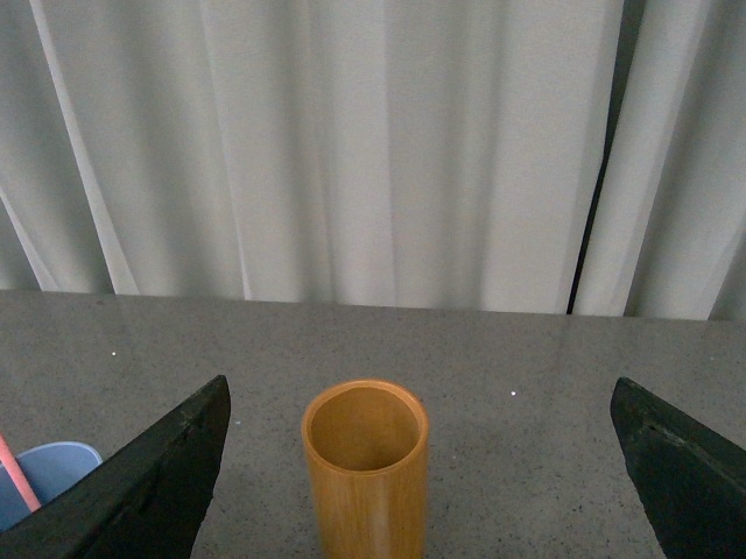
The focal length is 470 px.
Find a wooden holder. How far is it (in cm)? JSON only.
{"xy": [364, 427], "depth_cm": 32.9}
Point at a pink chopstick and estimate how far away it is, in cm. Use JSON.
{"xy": [19, 480], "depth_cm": 28.1}
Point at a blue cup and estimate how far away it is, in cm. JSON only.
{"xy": [53, 466], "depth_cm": 30.2}
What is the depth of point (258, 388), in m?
0.503
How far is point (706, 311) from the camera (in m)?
0.603
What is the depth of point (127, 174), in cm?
57.9
